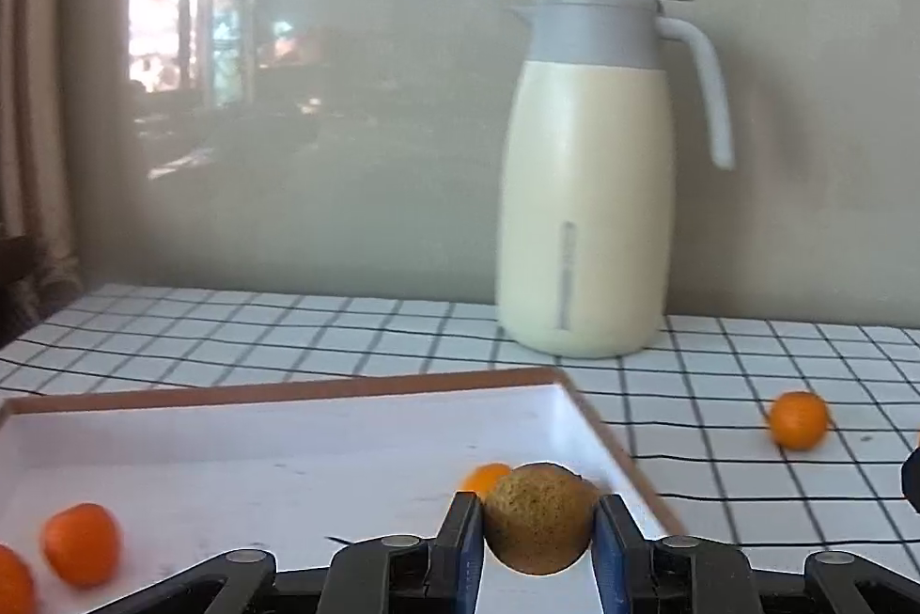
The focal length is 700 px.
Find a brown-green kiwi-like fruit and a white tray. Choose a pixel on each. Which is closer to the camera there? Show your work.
Brown-green kiwi-like fruit: pixel (540, 518), depth: about 13.9 cm
White tray: pixel (258, 436), depth: about 36.7 cm
Depths: 13.9 < 36.7
Closer to the camera: brown-green kiwi-like fruit
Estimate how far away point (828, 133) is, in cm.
59.3
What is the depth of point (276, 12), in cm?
57.6
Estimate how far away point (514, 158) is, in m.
0.503
